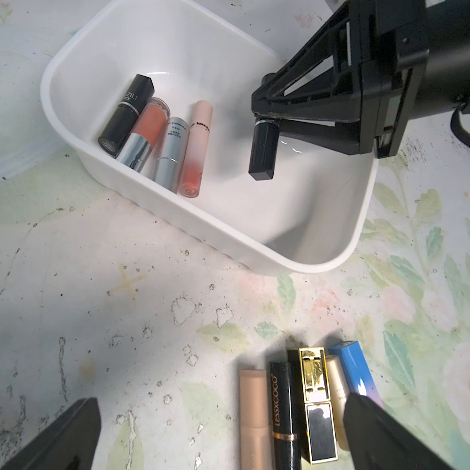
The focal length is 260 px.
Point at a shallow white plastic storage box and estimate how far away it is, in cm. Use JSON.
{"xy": [285, 224], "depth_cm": 25.9}
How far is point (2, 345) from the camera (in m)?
0.18
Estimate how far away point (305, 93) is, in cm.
17.3
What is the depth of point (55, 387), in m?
0.18
